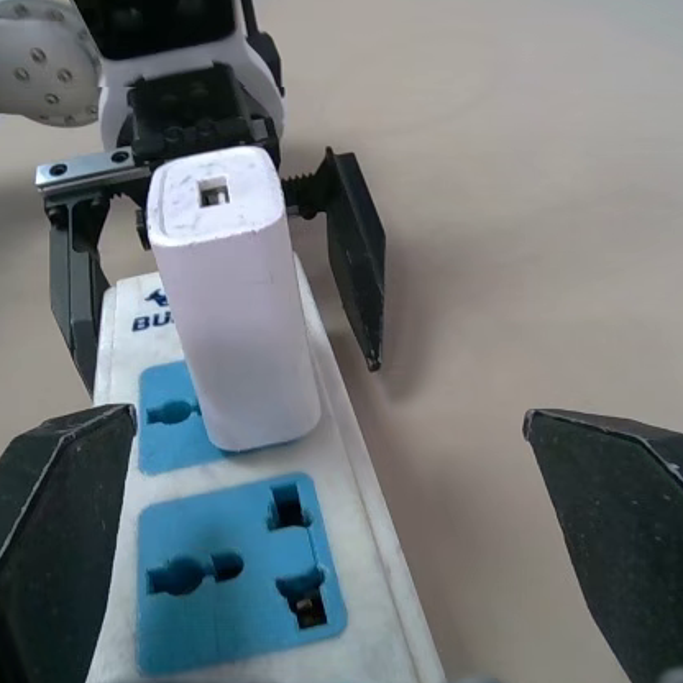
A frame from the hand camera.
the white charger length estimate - 6.3 cm
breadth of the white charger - 2.3 cm
